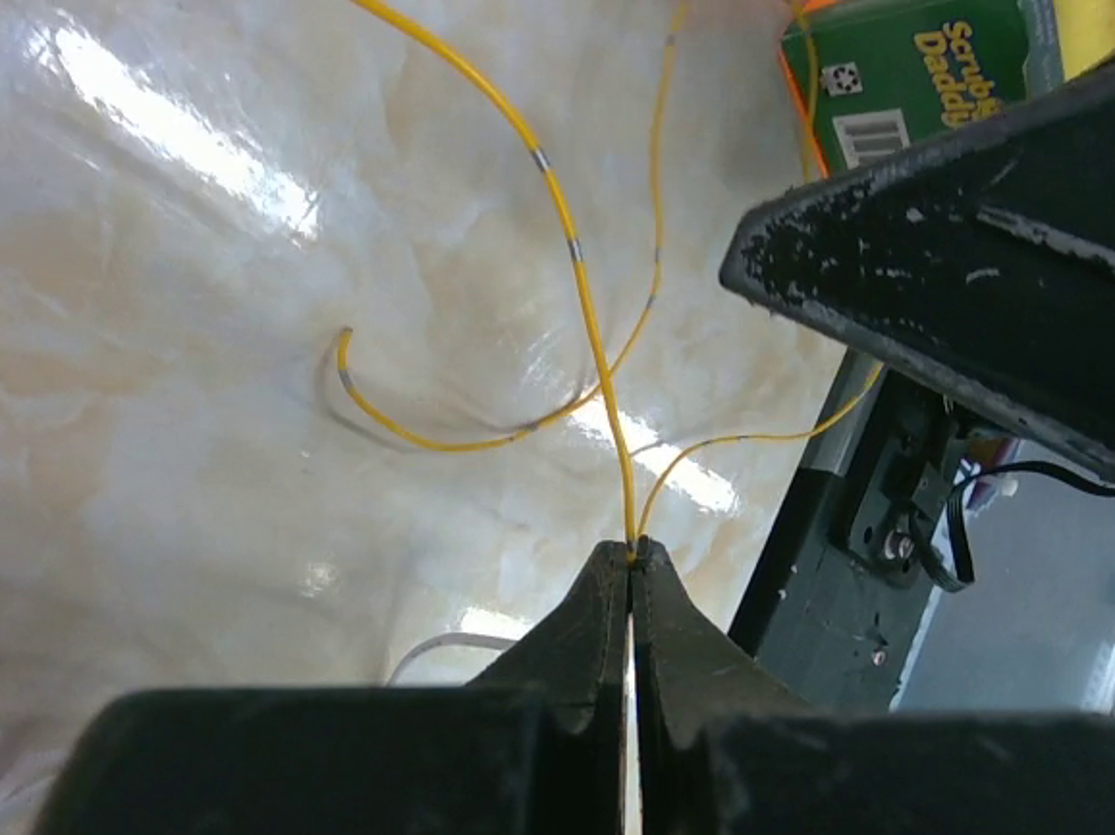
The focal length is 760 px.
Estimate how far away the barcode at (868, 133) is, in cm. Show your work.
Physical size ≈ 2.0 cm
Endpoints: (840, 143), (904, 122)
Size in the image = √((904 - 840)² + (143 - 122)²) = 67 px
Distance = focal length × physical size / size in the image = 760 × 2.0 / 67 = 22.7 cm
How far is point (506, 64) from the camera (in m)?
0.161
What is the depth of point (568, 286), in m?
0.184
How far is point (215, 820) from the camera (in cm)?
3.1
